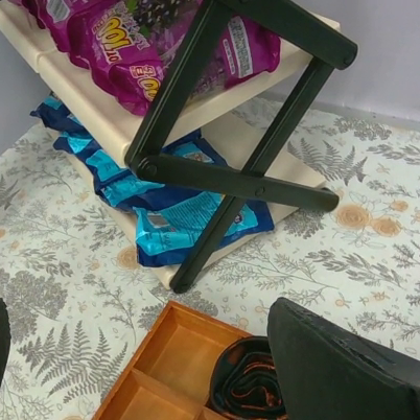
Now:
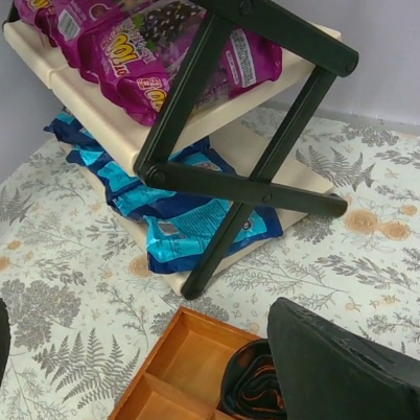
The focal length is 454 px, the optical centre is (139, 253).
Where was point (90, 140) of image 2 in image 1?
[78, 127]
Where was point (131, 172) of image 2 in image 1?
[121, 163]
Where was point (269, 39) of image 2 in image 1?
[267, 28]
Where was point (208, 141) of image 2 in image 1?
[199, 131]
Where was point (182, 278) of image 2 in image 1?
[171, 271]
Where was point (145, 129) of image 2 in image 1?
[137, 118]
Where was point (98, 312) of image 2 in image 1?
[85, 305]
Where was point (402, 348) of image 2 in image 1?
[391, 345]
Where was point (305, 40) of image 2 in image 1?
[304, 30]
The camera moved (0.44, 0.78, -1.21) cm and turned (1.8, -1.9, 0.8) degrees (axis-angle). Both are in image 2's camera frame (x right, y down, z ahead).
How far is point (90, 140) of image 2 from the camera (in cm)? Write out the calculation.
Match in image 1: (78, 127)
Lens distortion: small
Corrected for the turn = (78, 127) rotated by (-1.8, 1.9, -0.8) degrees = (92, 143)
Shift in y = 143 − 140 = 3 px, too small to triangulate
Estimated depth ≈ 72.3 cm
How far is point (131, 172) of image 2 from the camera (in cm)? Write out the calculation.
Match in image 1: (121, 163)
Lens distortion: small
Corrected for the turn = (121, 163) rotated by (-1.8, 1.9, -0.8) degrees = (135, 178)
Shift in y = 178 − 172 = 6 px, too small to triangulate
Estimated depth ≈ 41.2 cm
